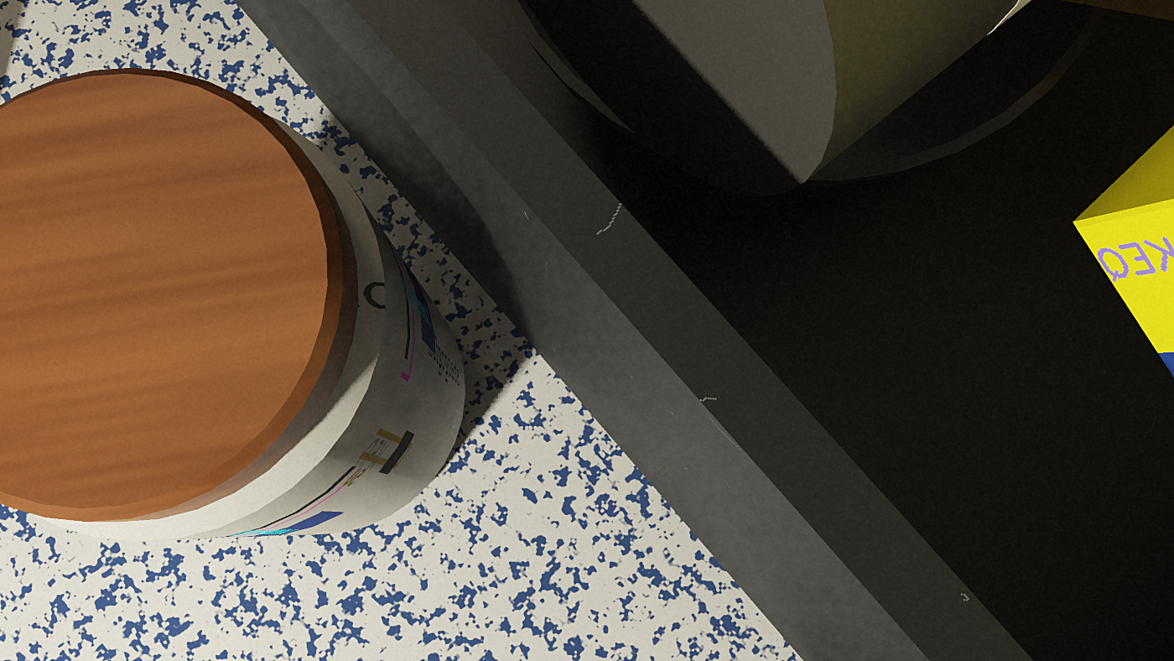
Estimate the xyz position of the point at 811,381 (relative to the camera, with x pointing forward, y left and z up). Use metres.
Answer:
(0.301, -0.066, -0.015)

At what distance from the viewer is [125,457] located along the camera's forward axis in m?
0.157

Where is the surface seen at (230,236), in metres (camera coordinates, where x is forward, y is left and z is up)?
(0.163, 0.057, 0.015)

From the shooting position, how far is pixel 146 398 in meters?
0.159

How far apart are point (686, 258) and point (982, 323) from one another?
0.089m

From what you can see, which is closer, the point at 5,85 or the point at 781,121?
the point at 781,121

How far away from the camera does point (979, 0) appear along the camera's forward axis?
5.47 inches

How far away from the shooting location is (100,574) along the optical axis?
295 mm

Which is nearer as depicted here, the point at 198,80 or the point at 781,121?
the point at 781,121

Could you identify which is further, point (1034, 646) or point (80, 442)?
point (1034, 646)

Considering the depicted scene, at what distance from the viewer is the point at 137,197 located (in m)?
0.164

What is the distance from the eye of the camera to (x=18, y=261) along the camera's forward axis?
0.163m

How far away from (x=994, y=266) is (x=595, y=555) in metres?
0.146

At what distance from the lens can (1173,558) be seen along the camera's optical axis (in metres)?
0.292

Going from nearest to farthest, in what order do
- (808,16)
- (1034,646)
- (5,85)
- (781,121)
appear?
(808,16) < (781,121) < (1034,646) < (5,85)

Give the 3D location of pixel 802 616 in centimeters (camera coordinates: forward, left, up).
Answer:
(21.1, -4.4, -5.9)

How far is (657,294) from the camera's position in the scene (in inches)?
5.32

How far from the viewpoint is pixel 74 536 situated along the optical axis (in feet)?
0.973

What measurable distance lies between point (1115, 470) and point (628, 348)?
209 millimetres

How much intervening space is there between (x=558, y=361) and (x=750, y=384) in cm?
13.8

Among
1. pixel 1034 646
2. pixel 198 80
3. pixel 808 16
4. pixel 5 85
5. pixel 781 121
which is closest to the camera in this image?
pixel 808 16

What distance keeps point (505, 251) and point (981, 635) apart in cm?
10.7

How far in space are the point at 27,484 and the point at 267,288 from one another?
0.046m
